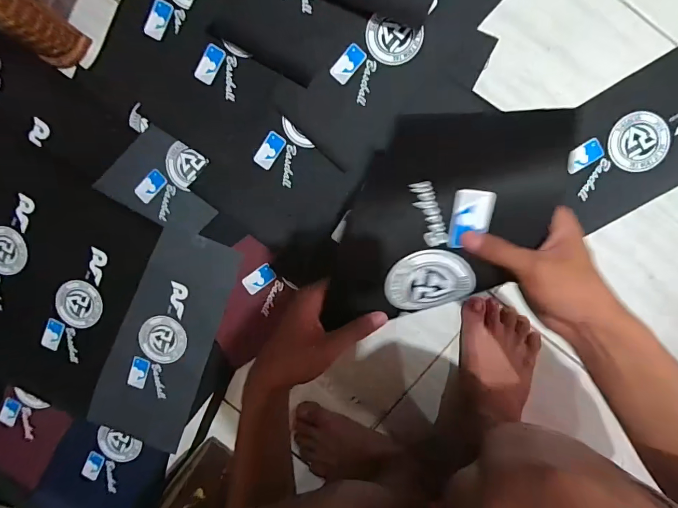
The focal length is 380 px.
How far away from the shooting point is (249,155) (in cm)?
55.9

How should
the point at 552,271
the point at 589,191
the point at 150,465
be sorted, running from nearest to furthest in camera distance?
1. the point at 552,271
2. the point at 589,191
3. the point at 150,465

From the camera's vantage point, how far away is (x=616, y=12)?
49.0 centimetres

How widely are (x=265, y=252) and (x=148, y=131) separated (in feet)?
0.83

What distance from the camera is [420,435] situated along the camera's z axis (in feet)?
1.95

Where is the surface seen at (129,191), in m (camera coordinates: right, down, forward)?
(-0.311, -0.094, 0.574)

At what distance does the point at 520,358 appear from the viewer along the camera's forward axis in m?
0.54

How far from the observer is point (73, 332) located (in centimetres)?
62.8

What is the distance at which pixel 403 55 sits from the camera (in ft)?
1.72

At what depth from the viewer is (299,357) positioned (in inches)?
14.72

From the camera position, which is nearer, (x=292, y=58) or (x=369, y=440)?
(x=292, y=58)

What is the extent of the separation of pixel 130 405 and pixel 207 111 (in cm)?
49.4

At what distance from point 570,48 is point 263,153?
1.439 feet

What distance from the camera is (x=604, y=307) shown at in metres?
0.30

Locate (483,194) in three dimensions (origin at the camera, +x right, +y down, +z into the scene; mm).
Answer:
(122, -51, 320)

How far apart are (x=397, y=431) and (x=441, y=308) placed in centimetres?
21.0

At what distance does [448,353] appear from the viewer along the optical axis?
57.4 cm

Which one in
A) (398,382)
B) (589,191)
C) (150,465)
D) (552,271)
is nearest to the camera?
(552,271)

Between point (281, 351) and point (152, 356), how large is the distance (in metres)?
0.36

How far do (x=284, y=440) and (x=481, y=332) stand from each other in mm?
310

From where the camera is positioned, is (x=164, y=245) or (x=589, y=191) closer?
(x=589, y=191)

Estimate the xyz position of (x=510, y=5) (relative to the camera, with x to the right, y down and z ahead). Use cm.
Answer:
(22.5, -32.7, 49.8)

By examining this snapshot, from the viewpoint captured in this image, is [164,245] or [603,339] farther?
[164,245]
